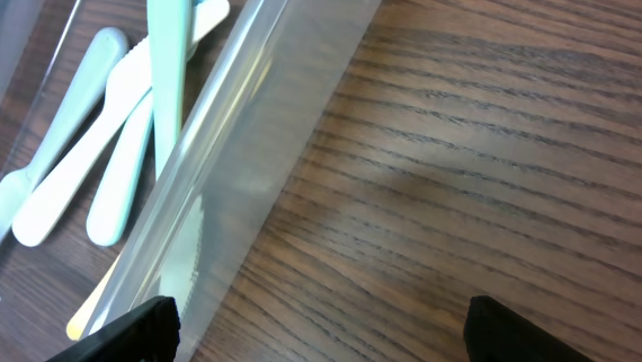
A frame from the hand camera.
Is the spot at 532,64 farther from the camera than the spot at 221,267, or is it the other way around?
the spot at 221,267
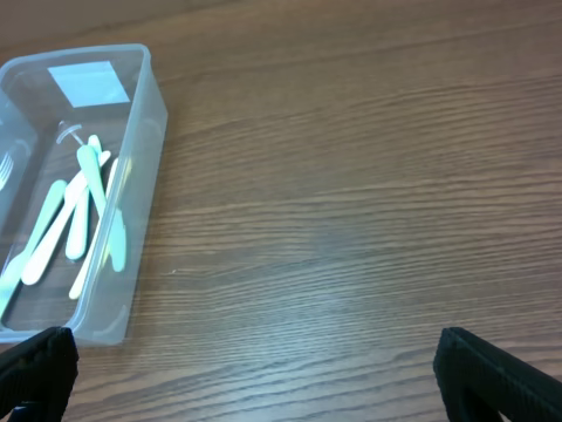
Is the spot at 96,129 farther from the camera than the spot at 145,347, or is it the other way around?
the spot at 96,129
